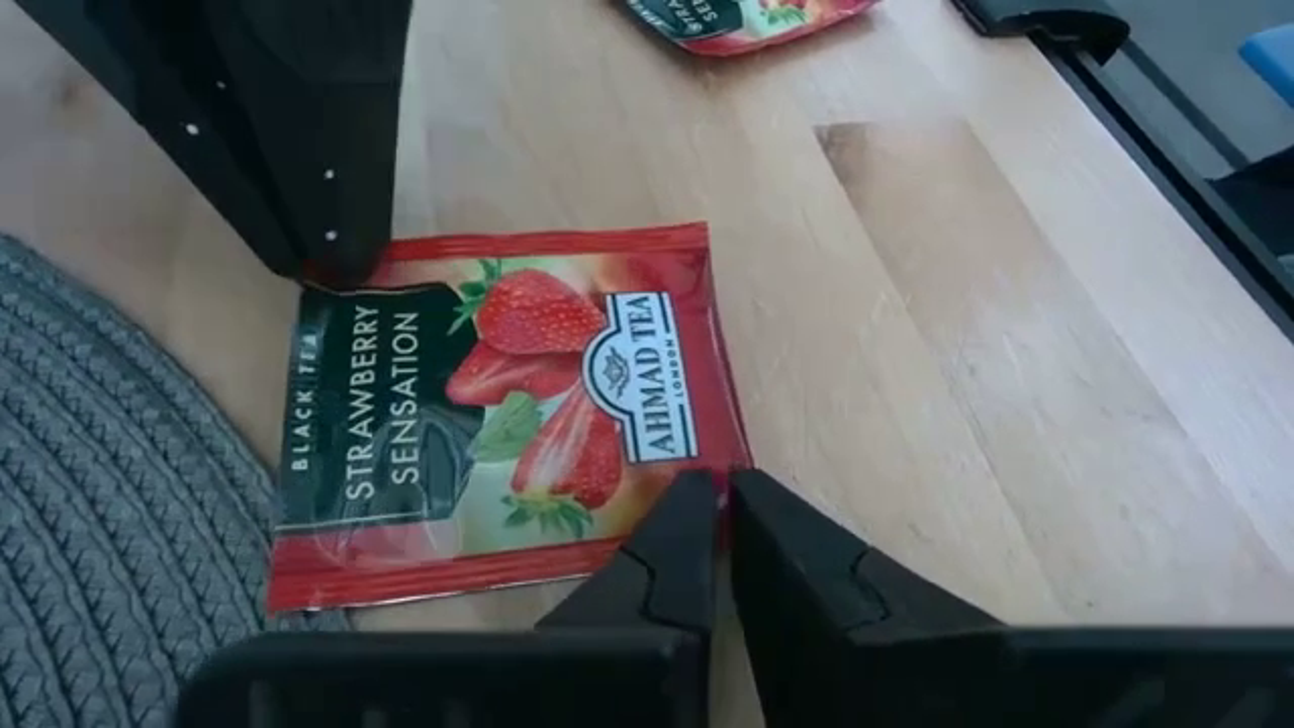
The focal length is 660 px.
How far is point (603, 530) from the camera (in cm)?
9.1
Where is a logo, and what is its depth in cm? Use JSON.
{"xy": [635, 381], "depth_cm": 10.2}
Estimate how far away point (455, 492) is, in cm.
9.2
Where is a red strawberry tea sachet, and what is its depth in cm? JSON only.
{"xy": [510, 383], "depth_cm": 10.0}
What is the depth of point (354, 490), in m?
0.09
